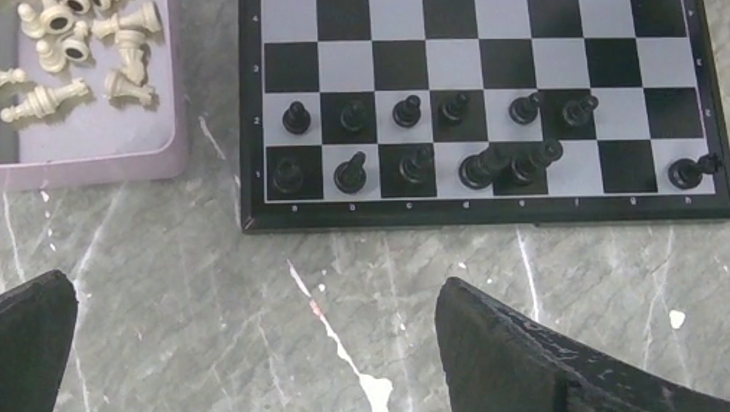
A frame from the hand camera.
**I'd like the distance from the camera to the board at column 491, row 7.
(A) 106mm
(B) 731mm
(C) 202mm
(D) 385mm**
(D)

**Tell which is farther away: point column 579, row 392 or point column 706, row 162.
(A) point column 579, row 392
(B) point column 706, row 162**
(B)

**Please tell me the depth of point column 117, row 56 as seen from the camera.
(A) 362mm
(B) 518mm**
(A)

**For this image, is point column 13, row 275 less than 700mm away from the camera?
(A) No
(B) Yes**
(B)

**Work out how far point column 579, row 392 is from the board at column 491, row 7.
(A) 155mm
(B) 72mm
(C) 335mm**
(C)

